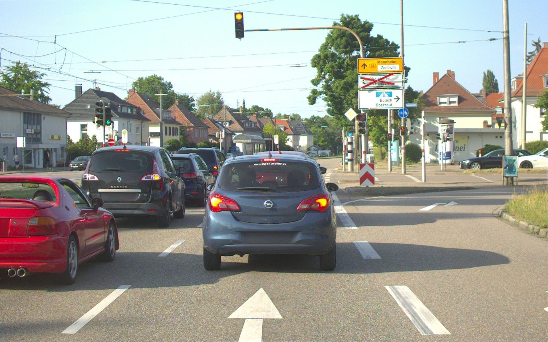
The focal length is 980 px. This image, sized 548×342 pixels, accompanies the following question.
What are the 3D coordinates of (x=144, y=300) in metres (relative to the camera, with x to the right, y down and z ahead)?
(-1.31, 1.36, 10.06)

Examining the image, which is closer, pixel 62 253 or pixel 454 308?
pixel 454 308

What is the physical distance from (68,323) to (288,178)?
414cm

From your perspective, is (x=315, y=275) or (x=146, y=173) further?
(x=146, y=173)

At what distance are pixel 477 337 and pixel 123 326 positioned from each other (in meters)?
3.02

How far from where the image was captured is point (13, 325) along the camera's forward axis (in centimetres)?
850

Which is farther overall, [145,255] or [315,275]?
[145,255]

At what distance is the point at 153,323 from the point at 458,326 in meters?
2.70

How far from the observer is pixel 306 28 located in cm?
4299

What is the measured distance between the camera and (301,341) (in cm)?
788

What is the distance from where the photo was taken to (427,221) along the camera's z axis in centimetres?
2122

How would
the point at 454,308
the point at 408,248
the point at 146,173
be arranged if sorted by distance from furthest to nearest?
the point at 146,173, the point at 408,248, the point at 454,308

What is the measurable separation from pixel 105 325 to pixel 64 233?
2.34 m

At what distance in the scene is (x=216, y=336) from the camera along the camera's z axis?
26.4 feet

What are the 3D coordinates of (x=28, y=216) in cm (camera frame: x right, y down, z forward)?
(-259, 52, 1038)

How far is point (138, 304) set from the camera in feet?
32.0

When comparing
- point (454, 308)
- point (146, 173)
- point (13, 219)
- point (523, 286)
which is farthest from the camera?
point (146, 173)

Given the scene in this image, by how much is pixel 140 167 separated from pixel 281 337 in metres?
11.5

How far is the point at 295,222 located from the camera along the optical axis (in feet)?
39.1

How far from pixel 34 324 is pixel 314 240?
4.23 metres

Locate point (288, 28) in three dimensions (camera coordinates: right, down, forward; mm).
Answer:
(697, -6100, 43130)

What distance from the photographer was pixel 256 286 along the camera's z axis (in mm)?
11165

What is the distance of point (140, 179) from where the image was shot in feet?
62.1
